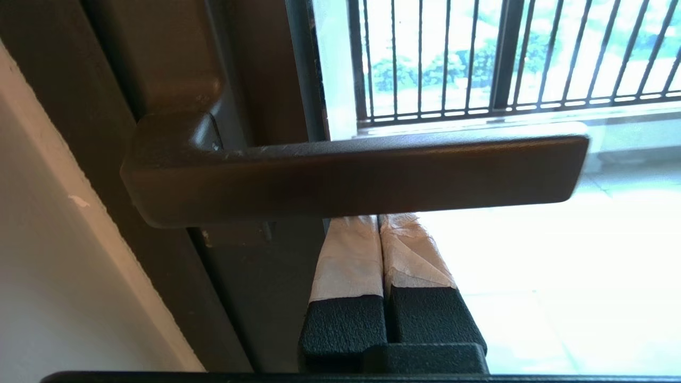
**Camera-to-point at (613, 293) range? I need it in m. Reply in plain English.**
Its depth is about 1.24 m.

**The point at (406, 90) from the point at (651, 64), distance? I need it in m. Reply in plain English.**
About 1.14 m.

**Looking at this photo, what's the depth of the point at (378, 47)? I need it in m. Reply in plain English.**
Maybe 1.65 m.

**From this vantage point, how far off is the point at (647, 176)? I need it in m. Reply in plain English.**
It's about 1.66 m away.

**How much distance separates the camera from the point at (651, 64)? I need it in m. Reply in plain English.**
Approximately 1.60 m.

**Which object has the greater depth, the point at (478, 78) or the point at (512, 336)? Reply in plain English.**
It would be the point at (478, 78).

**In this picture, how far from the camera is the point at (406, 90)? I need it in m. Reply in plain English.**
Maybe 1.76 m.

